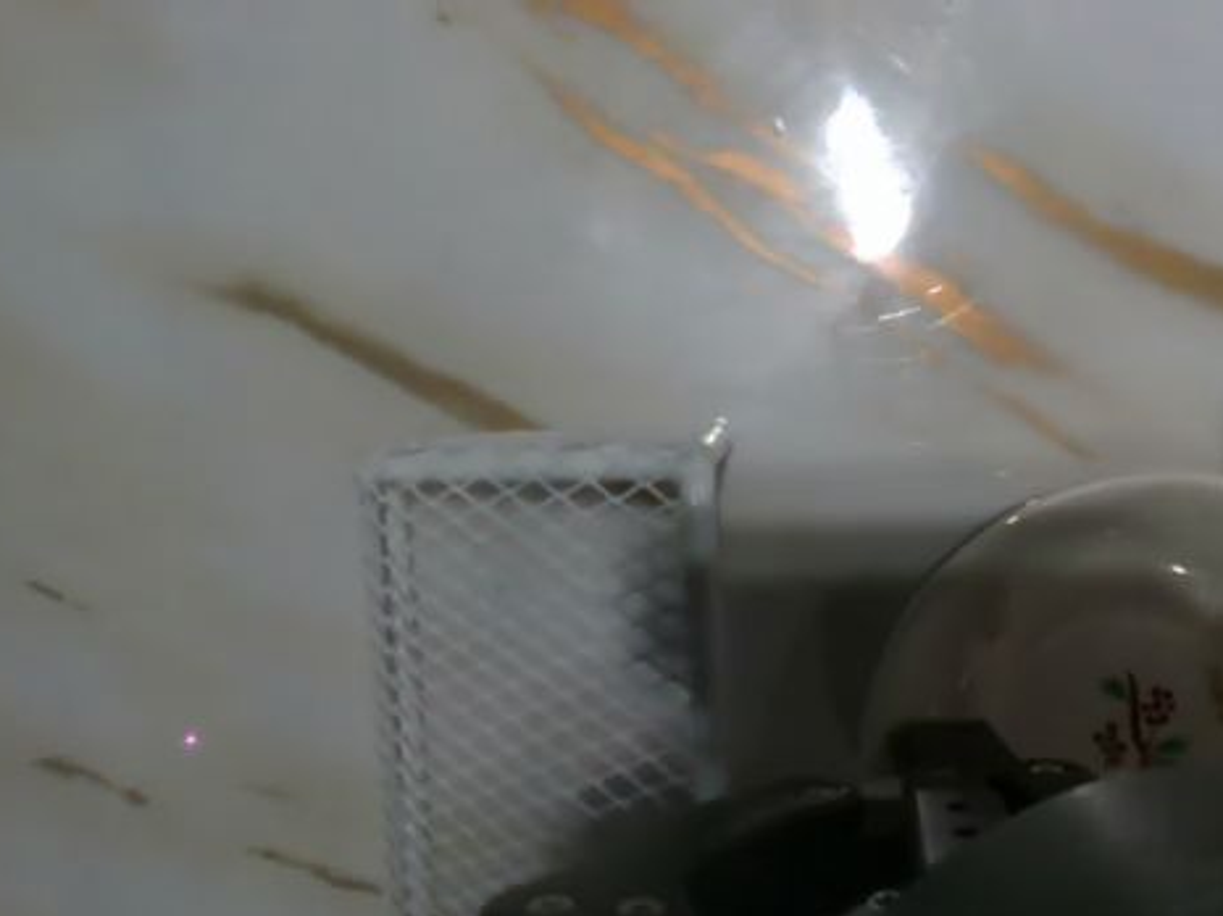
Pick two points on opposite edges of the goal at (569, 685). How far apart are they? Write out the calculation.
True size ≈ 6.1 cm
Edge pixels: (380, 696), (700, 678)
Apparent size = sqrt((700 - 380)^2 + (696 - 678)^2) = 321 px
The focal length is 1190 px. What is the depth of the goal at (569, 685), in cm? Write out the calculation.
Distance from the camera = focal length * true size / apparent size = 1190 * 6.1 / 321 = 22.6 cm
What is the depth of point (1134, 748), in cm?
20.9
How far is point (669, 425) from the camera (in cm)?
22.1
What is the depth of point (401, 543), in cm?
22.2
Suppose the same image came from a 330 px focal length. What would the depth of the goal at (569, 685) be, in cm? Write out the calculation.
Distance from the camera = focal length * true size / apparent size = 330 * 6.1 / 321 = 6.3 cm
